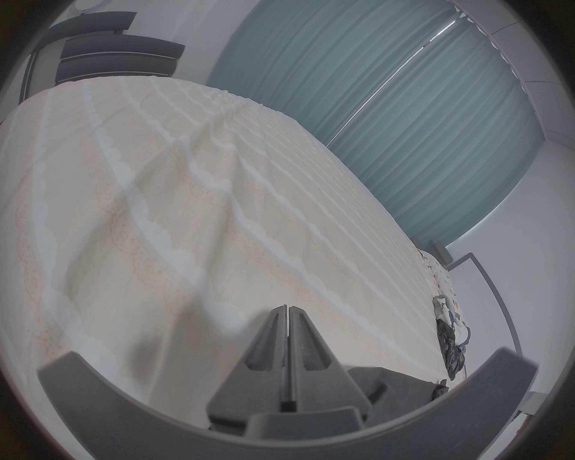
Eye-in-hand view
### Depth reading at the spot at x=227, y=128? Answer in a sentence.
The camera is 0.252 m from the spot at x=227, y=128.

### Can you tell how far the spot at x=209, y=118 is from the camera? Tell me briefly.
Looks like 0.216 m.

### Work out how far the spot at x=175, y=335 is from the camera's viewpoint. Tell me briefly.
Looks like 0.065 m.

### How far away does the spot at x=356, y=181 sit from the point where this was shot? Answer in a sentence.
The spot at x=356, y=181 sits about 0.854 m away.

